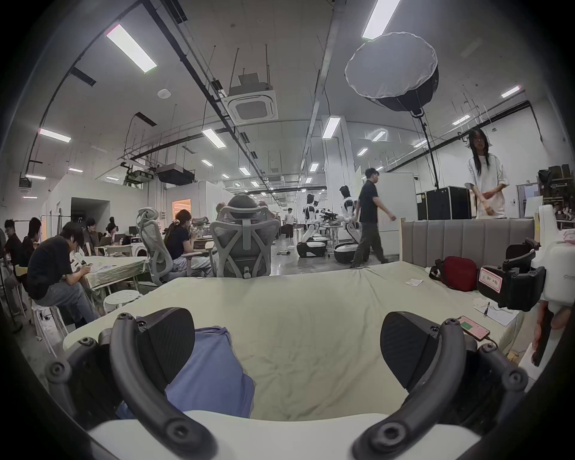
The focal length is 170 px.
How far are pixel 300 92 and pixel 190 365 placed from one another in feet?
19.838

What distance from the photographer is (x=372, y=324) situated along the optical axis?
525mm

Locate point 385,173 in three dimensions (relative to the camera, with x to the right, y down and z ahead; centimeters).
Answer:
(199.4, -116.7, 301.5)

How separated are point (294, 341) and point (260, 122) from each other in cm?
711.5

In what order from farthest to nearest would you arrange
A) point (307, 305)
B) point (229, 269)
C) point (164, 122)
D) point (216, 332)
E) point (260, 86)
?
point (164, 122), point (260, 86), point (229, 269), point (307, 305), point (216, 332)

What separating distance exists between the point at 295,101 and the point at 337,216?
4.298 meters

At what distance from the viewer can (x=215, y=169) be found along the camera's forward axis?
7.300 m

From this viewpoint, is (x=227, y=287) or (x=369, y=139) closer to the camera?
(x=227, y=287)

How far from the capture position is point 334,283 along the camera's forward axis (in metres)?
1.019

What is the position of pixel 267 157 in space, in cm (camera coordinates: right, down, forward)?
(-98.0, -352.1, 767.3)

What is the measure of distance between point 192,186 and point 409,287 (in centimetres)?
769.0

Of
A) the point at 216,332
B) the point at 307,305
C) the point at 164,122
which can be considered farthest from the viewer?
the point at 164,122

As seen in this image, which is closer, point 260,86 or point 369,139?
point 260,86

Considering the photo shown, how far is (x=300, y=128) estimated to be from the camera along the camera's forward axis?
6126 millimetres

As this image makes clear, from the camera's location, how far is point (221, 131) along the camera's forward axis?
403.4cm

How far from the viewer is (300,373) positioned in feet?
1.147

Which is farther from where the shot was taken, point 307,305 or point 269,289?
point 269,289

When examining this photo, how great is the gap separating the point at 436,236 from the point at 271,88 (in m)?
3.415

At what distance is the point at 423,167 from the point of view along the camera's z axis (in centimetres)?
537.5

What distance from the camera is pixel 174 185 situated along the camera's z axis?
21.168 feet

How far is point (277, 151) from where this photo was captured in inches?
291.95

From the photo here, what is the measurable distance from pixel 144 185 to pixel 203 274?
7011 mm

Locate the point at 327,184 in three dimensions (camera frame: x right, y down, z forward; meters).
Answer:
(1.489, -1.741, 6.184)
